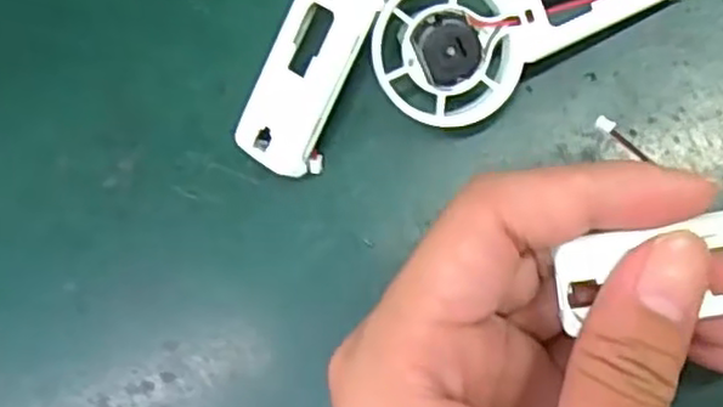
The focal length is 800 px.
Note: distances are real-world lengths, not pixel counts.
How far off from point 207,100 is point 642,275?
0.146 m

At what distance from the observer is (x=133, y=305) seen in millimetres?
260

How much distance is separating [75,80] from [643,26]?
0.572ft

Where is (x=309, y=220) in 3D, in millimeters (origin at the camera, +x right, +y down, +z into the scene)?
(-15, 5, 243)

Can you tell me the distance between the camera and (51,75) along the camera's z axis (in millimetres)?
261

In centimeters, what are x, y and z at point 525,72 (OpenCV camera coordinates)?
(4.4, -3.6, 21.2)

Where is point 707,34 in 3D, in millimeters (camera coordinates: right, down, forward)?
(99, -49, 219)

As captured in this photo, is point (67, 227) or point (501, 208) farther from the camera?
point (67, 227)

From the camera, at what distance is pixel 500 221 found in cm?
16.5

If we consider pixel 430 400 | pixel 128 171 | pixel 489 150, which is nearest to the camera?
pixel 430 400

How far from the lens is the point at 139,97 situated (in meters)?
0.256

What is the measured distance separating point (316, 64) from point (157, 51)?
0.205 ft

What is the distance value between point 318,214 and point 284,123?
31mm

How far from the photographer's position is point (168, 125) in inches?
9.95

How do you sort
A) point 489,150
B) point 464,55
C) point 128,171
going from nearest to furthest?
1. point 464,55
2. point 489,150
3. point 128,171

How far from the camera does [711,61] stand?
0.219 metres

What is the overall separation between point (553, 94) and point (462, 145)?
0.031m

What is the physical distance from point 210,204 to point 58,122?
2.19 inches

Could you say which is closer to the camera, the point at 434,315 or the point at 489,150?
the point at 434,315

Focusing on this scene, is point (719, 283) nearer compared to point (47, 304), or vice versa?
point (719, 283)

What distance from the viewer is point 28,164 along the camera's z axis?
26.2 cm

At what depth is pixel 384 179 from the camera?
0.239 meters

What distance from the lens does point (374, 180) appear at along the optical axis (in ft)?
0.787
